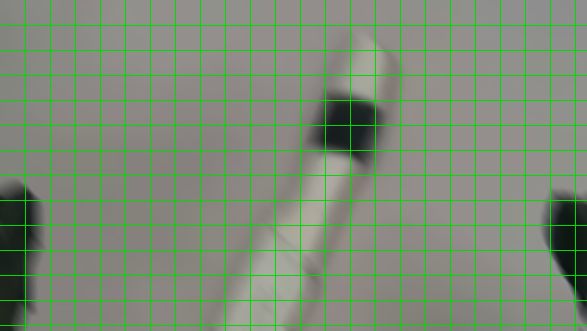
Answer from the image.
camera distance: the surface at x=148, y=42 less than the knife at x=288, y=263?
No.
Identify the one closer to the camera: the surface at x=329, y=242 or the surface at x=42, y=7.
The surface at x=329, y=242 is closest.
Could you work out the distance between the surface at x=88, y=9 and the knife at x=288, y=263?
7.0 inches or so.
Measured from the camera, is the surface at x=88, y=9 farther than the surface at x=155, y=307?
Yes.
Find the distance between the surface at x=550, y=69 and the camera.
That's 13.2 inches.
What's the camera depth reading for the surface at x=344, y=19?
About 13.9 inches from the camera.
